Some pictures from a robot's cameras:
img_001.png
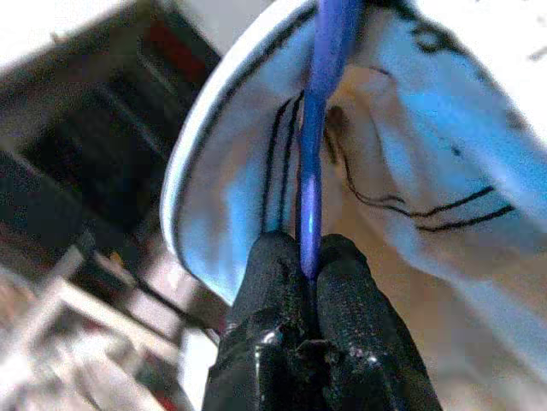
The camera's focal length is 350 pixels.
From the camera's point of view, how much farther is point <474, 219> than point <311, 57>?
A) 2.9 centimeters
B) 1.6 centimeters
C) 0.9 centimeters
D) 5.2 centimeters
A
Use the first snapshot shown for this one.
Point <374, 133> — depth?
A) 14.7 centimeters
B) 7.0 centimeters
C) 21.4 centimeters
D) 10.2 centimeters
D
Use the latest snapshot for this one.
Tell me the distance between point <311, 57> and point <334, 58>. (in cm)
0.5 centimeters
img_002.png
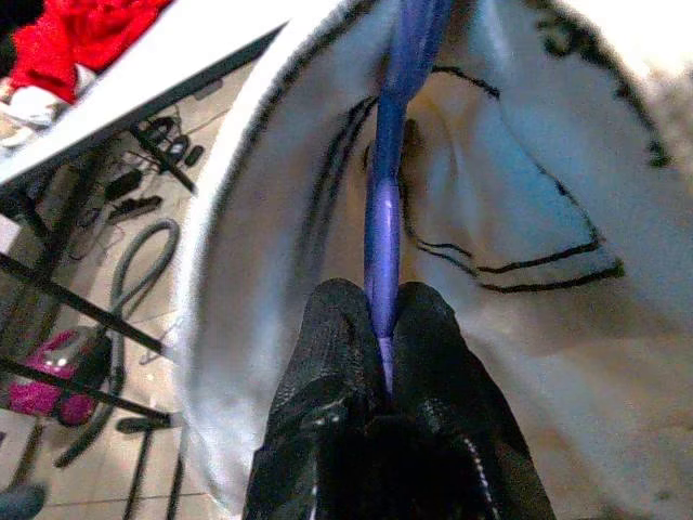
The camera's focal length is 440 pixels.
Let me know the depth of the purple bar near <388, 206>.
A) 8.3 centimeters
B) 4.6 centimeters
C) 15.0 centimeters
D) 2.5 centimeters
A
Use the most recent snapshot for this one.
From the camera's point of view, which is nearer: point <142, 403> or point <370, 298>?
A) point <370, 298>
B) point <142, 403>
A
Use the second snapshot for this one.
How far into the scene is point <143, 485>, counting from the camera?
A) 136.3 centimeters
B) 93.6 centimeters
B
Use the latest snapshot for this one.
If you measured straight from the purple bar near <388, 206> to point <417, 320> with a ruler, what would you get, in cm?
2.2 centimeters
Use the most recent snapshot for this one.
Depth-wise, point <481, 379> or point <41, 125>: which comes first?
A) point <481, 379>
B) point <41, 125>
A
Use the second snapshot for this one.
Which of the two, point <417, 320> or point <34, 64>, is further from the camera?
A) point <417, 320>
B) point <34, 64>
B
